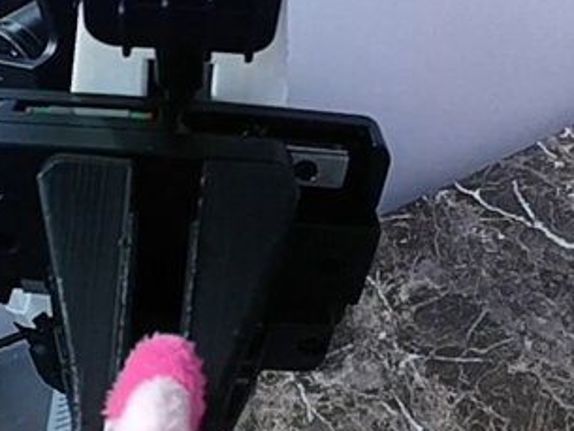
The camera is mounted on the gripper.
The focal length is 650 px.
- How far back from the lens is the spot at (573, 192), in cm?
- 63.7 centimeters
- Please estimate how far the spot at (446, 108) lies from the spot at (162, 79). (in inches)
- 26.0 inches
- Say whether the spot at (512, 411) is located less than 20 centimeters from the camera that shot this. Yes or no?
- no
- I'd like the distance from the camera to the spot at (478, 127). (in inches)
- 30.3 inches
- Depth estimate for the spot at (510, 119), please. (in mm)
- 777 millimeters
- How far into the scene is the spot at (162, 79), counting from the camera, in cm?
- 13.7 centimeters
